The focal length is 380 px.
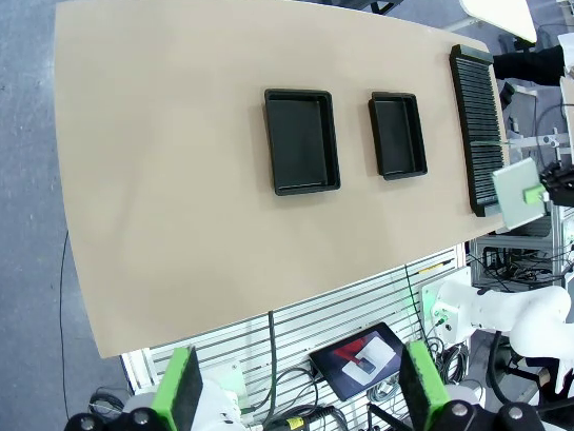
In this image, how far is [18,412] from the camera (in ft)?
3.70

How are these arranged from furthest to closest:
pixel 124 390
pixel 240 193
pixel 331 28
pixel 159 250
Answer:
pixel 124 390 → pixel 331 28 → pixel 240 193 → pixel 159 250

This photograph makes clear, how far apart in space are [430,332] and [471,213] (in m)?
0.38

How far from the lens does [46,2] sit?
1.17 metres

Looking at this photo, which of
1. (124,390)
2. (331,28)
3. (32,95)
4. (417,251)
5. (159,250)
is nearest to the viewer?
(159,250)

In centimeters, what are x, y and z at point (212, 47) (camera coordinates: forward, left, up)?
(63.6, 13.5, 30.4)

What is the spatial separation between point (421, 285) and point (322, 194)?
1.621 feet

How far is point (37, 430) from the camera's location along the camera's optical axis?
45.66 inches

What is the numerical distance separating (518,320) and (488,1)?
109.5cm

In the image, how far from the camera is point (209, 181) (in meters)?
0.63

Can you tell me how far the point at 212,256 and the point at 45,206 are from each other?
1.00 metres

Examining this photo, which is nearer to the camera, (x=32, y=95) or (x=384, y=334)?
(x=384, y=334)

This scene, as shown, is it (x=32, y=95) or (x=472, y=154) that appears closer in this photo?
(x=472, y=154)

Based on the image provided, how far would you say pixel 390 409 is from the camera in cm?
99.4

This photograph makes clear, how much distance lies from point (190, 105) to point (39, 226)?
1006 mm

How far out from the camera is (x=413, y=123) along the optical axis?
0.83 meters

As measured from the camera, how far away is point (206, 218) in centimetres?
62.8

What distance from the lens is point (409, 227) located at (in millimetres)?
905

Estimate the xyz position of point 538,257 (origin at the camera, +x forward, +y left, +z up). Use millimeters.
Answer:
(2125, -1662, -257)

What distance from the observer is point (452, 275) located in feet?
3.58

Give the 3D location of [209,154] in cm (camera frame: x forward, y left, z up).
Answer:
(63.1, 13.2, 10.4)

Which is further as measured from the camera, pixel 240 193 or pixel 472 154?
pixel 472 154

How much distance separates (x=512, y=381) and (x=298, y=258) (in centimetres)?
317.1
